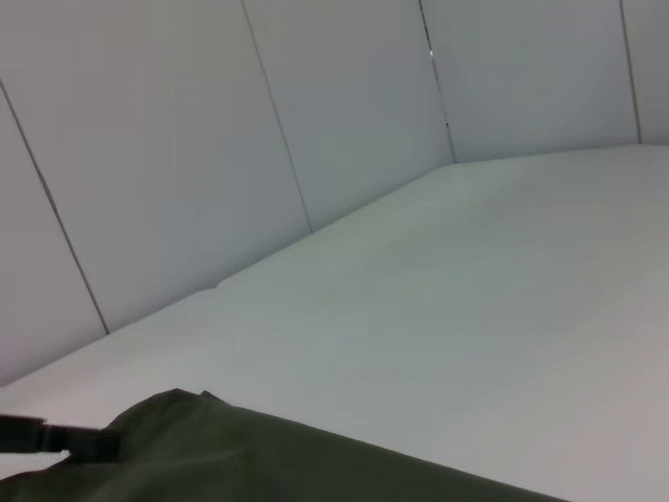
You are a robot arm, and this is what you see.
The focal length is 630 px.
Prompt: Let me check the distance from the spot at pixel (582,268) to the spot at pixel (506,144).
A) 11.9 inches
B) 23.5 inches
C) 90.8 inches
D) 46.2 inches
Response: B)

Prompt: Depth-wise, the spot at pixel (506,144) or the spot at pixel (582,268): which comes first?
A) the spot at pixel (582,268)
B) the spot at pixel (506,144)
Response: A)

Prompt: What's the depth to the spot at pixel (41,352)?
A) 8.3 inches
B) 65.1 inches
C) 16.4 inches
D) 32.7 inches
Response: D)

